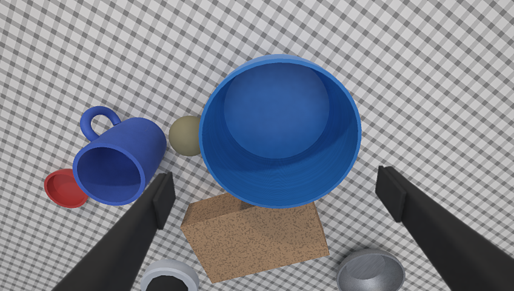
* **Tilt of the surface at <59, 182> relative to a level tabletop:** 0°
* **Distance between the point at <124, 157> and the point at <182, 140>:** 0.106 m
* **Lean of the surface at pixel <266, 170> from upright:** 8°
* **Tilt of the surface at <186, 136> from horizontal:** 22°
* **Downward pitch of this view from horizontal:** 66°
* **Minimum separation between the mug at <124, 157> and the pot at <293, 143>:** 0.066 m
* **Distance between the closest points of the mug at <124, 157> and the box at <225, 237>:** 0.073 m
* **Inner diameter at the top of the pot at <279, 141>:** 0.145 m
